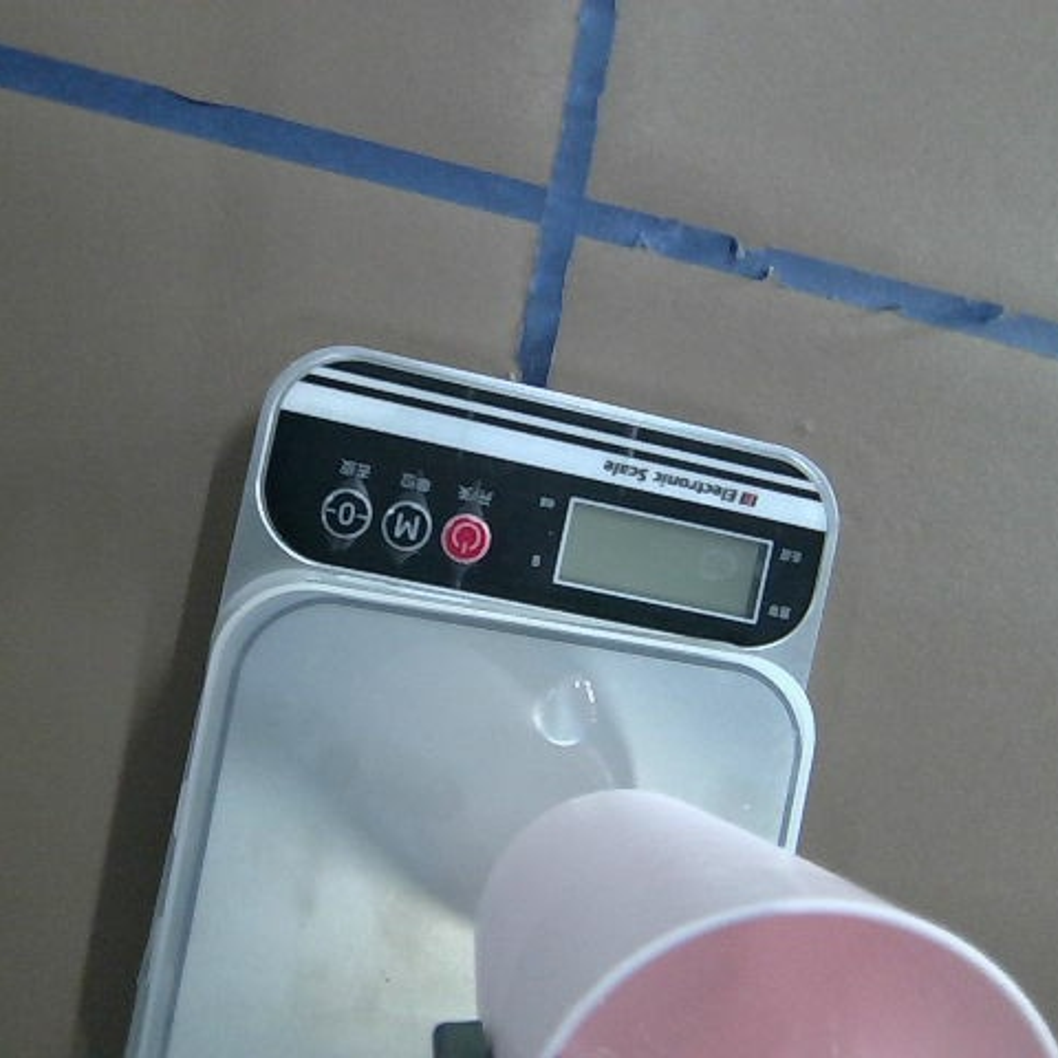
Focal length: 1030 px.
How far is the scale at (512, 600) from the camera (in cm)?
24.9
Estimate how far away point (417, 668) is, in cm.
23.3
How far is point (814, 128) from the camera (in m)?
0.273
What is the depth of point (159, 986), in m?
0.231
